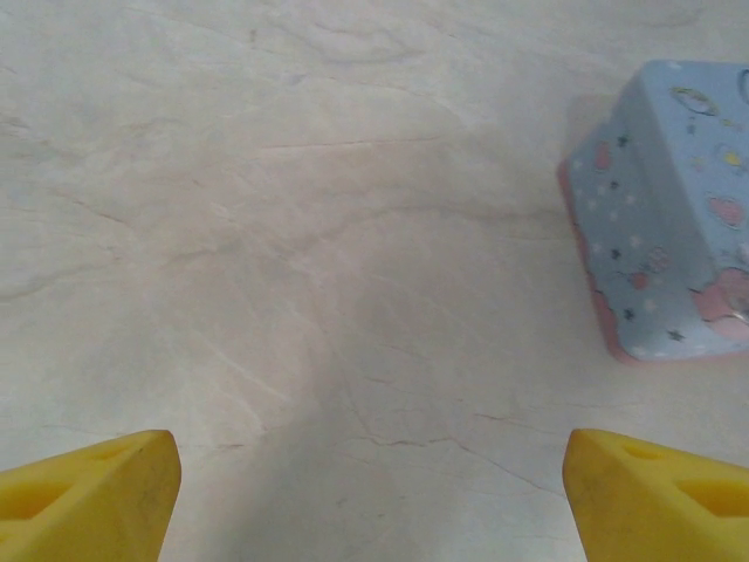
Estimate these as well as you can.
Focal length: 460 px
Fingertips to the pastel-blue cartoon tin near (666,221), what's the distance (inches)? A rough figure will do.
~7 in
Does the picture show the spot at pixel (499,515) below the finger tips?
yes
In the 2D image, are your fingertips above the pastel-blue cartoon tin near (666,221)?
no
